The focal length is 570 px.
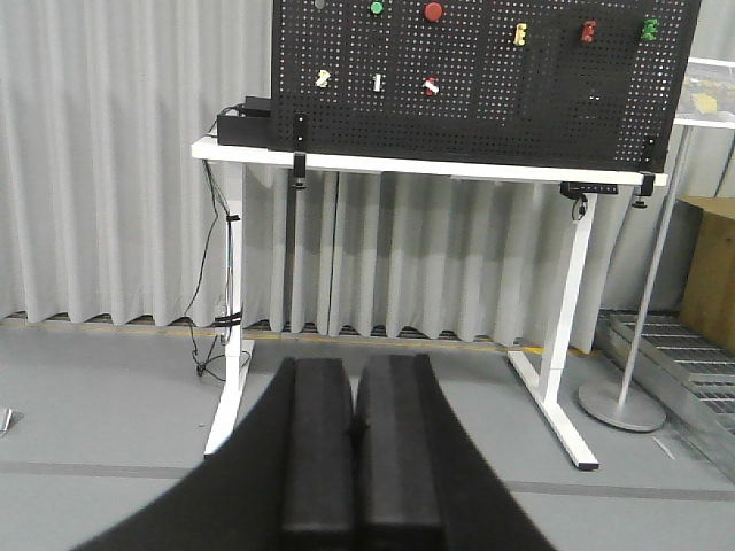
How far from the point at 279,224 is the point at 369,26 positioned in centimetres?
98.0

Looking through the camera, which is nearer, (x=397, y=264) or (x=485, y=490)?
(x=485, y=490)

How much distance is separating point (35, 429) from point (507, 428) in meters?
1.393

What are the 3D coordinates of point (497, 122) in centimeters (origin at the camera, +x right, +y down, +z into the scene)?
(34.6, -31.1, 137.8)

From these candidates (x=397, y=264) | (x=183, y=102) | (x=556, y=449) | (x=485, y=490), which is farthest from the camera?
(x=397, y=264)

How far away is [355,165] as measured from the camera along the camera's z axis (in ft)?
4.456

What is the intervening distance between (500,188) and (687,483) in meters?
1.109

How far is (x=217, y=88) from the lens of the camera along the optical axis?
6.685 feet

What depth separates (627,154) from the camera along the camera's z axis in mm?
1426

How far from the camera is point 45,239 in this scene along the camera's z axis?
2135mm

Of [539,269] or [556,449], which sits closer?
[556,449]

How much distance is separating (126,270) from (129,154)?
0.448m

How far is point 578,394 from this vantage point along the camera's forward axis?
6.557 feet

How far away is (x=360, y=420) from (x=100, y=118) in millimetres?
2150

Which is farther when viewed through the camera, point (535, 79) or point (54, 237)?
point (54, 237)

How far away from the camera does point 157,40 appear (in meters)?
1.929

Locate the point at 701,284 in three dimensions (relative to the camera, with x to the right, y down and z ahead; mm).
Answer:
(1284, 125, 2122)

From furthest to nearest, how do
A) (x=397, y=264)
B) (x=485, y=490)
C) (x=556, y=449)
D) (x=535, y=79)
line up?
(x=397, y=264)
(x=556, y=449)
(x=535, y=79)
(x=485, y=490)

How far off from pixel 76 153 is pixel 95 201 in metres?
0.183

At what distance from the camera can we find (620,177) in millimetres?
1415

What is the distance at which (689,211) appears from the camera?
2364 mm

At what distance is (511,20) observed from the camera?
51.45 inches

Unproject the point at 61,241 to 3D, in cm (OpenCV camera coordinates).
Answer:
(-109.2, -3.3, 211.8)
